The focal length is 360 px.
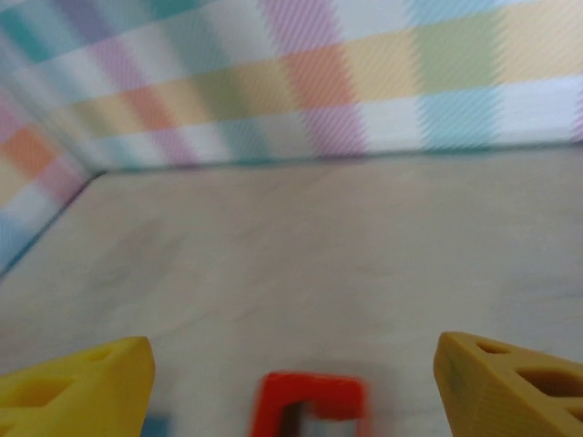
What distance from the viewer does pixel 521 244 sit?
0.367m

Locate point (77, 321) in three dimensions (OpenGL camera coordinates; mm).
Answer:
(-311, -152, -527)

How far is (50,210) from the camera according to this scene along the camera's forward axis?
82.7cm

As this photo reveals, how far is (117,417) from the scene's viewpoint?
7.6 centimetres

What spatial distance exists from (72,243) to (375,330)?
60.2cm

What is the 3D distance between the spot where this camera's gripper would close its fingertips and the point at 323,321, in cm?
30.6

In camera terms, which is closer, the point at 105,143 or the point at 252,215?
the point at 252,215

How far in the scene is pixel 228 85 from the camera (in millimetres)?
563

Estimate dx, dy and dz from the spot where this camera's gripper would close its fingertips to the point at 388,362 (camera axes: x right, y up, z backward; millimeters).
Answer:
(94, -100, -242)

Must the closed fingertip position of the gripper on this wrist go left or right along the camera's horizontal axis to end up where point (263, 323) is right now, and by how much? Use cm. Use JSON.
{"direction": "left", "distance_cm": 2.9}

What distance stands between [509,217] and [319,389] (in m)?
0.279

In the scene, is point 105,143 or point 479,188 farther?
point 105,143

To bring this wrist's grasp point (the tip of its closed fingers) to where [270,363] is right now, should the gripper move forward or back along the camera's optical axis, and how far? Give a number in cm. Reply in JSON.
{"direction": "forward", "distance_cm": 28.4}

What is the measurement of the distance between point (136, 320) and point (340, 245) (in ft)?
0.969

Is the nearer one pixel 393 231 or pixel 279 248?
pixel 393 231

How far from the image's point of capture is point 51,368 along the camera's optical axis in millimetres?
74

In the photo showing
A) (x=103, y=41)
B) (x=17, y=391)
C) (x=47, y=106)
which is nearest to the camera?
(x=17, y=391)

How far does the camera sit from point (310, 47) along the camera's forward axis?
0.471 m

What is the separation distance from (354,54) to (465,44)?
0.128m

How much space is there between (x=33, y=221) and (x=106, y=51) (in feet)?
1.441

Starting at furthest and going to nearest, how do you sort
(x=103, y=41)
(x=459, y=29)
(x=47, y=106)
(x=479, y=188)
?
(x=47, y=106), (x=103, y=41), (x=479, y=188), (x=459, y=29)

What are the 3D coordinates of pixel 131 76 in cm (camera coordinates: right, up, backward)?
(-27.2, 24.9, -62.0)

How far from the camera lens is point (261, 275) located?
46.2cm

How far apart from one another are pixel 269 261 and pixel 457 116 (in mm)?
315

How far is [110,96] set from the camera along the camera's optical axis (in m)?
0.679

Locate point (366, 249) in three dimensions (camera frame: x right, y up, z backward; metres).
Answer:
(0.095, -0.036, -0.431)

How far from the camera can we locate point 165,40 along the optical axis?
54.1 cm
